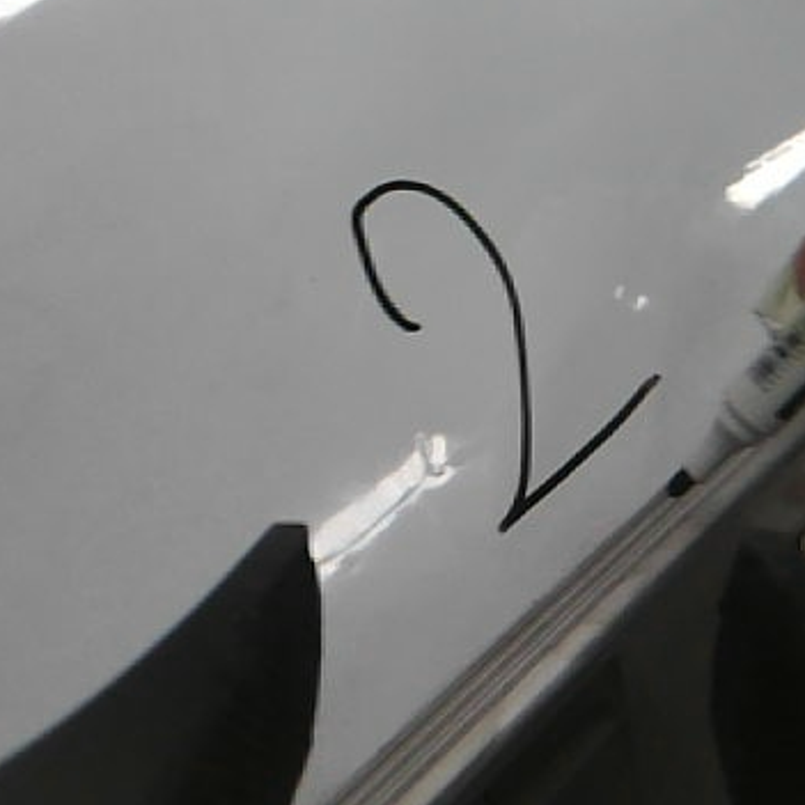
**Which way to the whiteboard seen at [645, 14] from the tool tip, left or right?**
Right

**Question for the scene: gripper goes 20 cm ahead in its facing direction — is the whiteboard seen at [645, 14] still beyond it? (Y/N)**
Y

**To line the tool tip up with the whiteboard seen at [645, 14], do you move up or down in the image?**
Up

